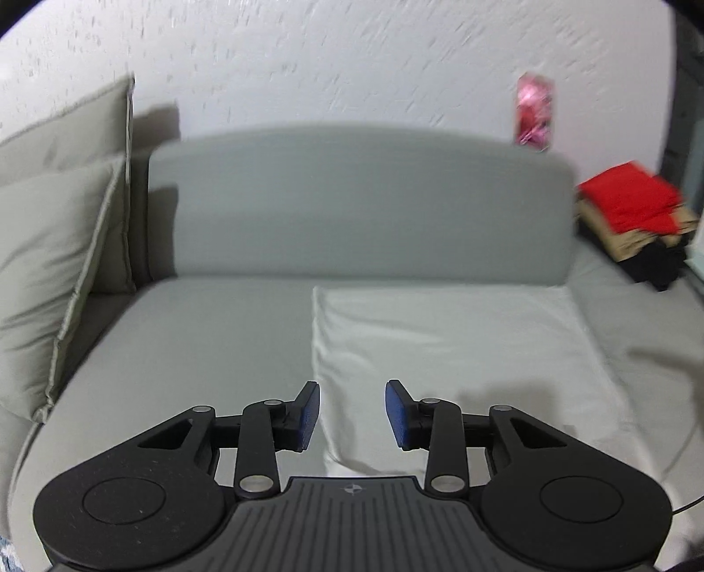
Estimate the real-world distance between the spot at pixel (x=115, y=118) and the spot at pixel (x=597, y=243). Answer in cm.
96.1

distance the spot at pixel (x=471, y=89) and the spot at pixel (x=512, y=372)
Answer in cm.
50.9

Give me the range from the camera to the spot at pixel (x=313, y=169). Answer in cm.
47.4

